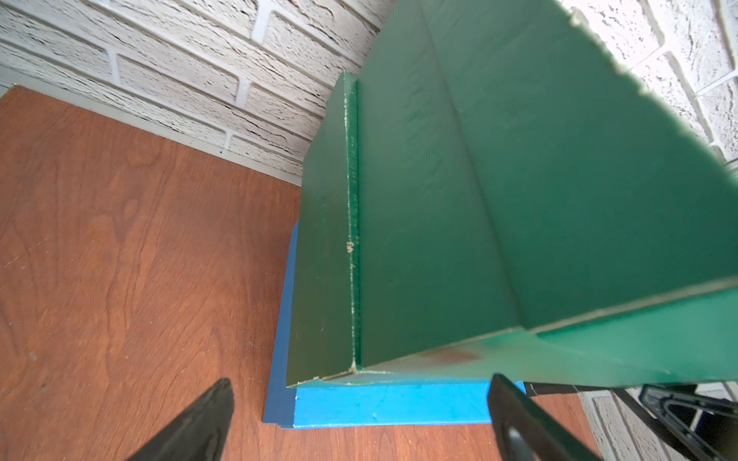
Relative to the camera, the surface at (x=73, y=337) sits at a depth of 0.242 m.
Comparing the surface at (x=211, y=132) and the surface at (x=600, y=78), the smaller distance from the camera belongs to the surface at (x=600, y=78).
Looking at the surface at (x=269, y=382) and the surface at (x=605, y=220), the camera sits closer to the surface at (x=605, y=220).
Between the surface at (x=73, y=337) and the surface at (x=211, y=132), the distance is 0.292 m.
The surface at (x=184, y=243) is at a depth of 0.324 m.
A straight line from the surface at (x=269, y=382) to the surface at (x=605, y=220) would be 0.335 m long.
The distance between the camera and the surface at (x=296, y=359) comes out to 0.193 m.
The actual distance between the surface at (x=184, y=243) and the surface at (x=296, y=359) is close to 0.232 m.
